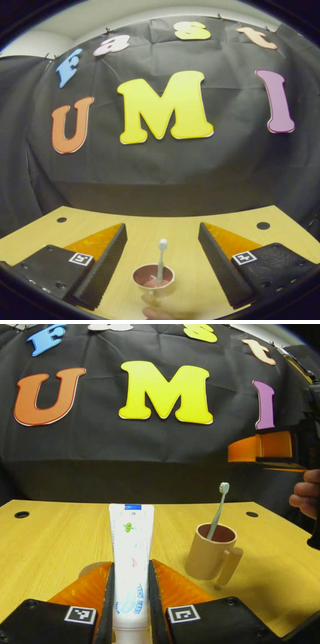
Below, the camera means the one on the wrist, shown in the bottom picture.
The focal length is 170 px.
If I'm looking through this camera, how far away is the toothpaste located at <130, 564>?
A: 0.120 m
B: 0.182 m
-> A
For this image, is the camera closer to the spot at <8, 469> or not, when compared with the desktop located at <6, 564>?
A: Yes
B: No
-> B
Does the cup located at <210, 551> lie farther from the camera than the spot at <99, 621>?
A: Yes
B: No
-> A
